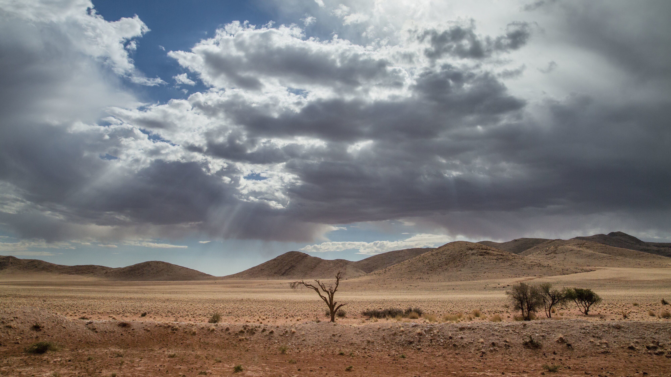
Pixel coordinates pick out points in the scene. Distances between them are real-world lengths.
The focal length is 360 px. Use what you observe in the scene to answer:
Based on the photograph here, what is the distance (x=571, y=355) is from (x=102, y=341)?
74.1 ft

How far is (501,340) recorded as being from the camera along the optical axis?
1731cm

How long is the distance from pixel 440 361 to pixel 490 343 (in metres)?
2.81

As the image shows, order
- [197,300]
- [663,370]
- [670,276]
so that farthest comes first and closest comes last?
1. [670,276]
2. [197,300]
3. [663,370]

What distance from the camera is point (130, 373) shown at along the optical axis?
1516 cm

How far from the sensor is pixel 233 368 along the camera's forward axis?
53.0 ft

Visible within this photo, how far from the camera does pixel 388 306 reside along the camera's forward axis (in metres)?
40.8

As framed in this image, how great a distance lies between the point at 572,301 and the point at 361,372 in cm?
3098

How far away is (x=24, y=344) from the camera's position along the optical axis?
17.6 m

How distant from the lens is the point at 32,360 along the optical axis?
16.0 meters

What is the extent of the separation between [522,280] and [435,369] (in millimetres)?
64609

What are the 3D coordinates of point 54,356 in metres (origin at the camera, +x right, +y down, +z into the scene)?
(-12.88, 7.69, 16.70)

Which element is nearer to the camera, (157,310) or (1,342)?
(1,342)

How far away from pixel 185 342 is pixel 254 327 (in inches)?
154

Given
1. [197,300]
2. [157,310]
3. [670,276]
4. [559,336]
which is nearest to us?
[559,336]

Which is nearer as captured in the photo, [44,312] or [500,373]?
[500,373]

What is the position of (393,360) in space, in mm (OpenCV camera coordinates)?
(2694, 8018, 17000)

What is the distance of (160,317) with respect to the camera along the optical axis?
105 ft

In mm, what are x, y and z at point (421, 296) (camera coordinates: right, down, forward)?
(12714, 15970, 53625)

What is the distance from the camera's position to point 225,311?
3722cm

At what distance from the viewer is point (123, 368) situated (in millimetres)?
15742

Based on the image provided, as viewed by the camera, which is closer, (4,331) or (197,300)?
(4,331)

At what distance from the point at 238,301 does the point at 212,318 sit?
2453cm
